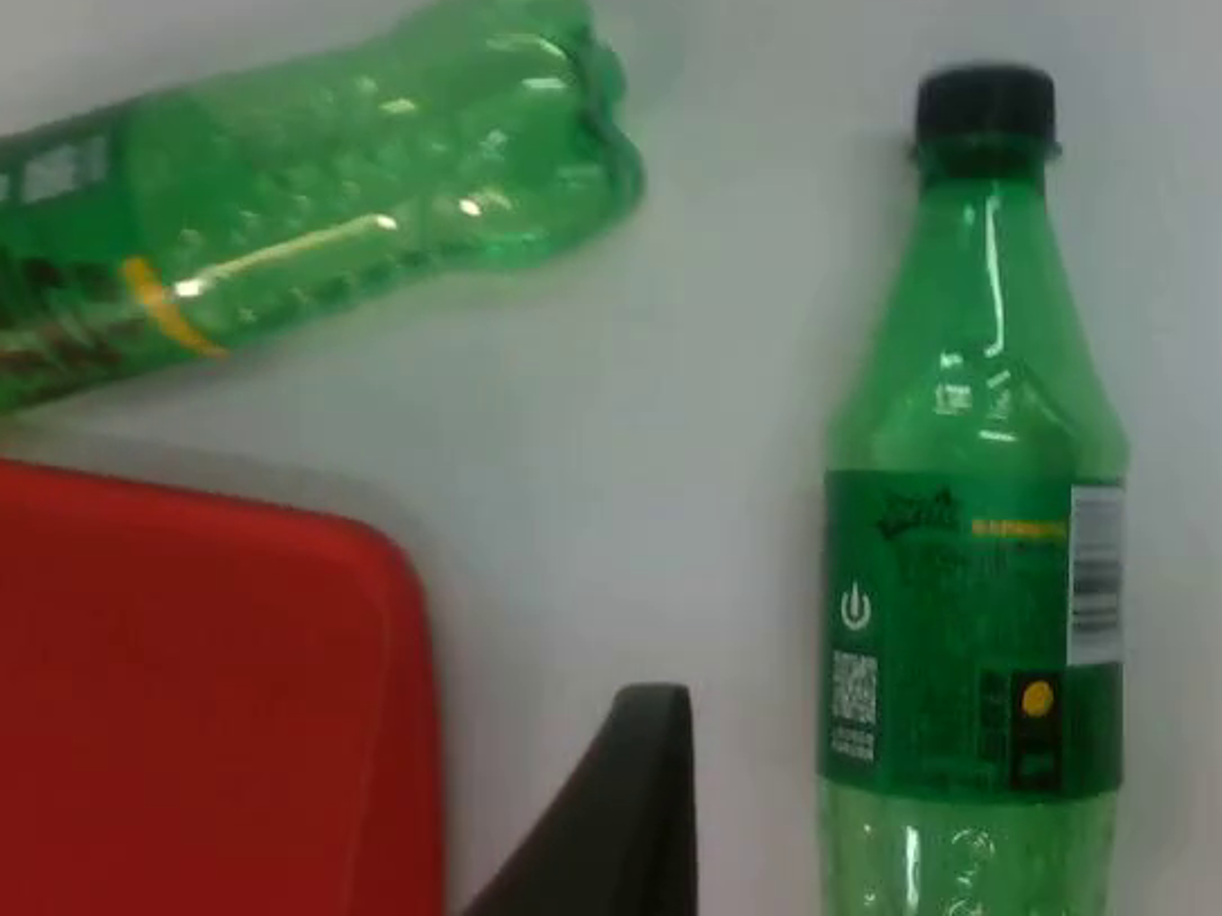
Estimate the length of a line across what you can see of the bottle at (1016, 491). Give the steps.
Real size ≈ 5.6 cm
Endpoints: (827, 488), (1119, 494)
Size in pixels = √((1119 − 827)² + (494 − 488)²) = 292 px
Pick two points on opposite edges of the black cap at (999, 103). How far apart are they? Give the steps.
Real size ≈ 2.8 cm
Endpoints: (919, 101), (1054, 106)
Size in pixels = √((1054 − 919)² + (106 − 101)²) = 135 px
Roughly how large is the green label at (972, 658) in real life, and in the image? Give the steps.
Real size ≈ 5.7 cm
Endpoints: (969, 797), (978, 482)
Size in pixels = √((978 − 969)² + (797 − 482)²) = 315 px
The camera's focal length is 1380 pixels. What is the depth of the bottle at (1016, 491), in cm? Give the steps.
Depth = focal length × real size / size in pixels = 1380 × 5.6 / 292 = 26.5 cm
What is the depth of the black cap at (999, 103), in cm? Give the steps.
Depth = focal length × real size / size in pixels = 1380 × 2.8 / 135 = 28.6 cm
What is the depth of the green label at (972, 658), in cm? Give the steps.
Depth = focal length × real size / size in pixels = 1380 × 5.7 / 315 = 25.0 cm
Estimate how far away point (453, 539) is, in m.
0.33
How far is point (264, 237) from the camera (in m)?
0.29
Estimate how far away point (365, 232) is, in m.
0.29
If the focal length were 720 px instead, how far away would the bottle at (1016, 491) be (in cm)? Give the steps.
Depth = focal length × real size / size in pixels = 720 × 5.6 / 292 = 13.8 cm
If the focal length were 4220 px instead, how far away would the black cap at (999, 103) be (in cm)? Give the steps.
Depth = focal length × real size / size in pixels = 4220 × 2.8 / 135 = 87.5 cm
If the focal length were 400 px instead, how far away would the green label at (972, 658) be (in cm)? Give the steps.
Depth = focal length × real size / size in pixels = 400 × 5.7 / 315 = 7.2 cm
